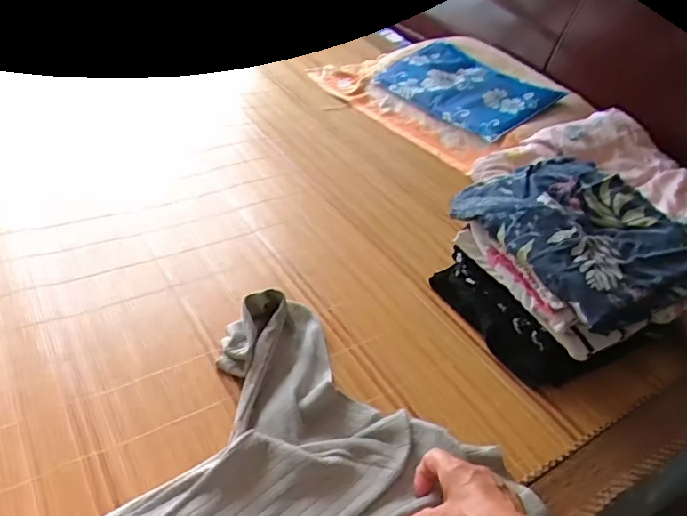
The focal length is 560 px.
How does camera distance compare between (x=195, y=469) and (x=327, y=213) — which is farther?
(x=327, y=213)

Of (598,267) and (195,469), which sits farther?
(598,267)

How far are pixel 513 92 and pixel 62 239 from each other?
0.855 metres

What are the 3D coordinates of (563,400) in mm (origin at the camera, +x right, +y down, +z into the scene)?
(259, 168, 655)

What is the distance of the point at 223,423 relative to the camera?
0.598 m

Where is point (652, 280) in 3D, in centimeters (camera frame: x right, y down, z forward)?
(32.7, 2.4, 58.5)

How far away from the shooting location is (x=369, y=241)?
0.851 m

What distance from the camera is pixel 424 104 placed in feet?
3.897

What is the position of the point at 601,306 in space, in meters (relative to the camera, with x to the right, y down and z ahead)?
(0.263, 0.049, 0.566)

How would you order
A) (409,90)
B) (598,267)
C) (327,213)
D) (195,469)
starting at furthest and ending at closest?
(409,90), (327,213), (598,267), (195,469)

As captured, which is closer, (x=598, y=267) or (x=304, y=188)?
(x=598, y=267)

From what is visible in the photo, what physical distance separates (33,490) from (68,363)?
156 mm

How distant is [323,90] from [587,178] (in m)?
0.749

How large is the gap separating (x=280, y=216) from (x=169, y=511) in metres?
0.501

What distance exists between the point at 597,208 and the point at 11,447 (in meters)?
0.697

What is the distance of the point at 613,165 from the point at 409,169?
0.352 meters

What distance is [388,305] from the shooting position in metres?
0.757

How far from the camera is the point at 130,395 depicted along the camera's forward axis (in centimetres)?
62.1

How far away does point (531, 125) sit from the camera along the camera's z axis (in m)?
1.038

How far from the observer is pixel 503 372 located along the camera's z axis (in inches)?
26.89

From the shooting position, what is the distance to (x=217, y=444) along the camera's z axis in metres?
0.577

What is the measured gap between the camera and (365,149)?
1096 millimetres

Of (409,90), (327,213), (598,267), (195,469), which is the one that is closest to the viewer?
(195,469)
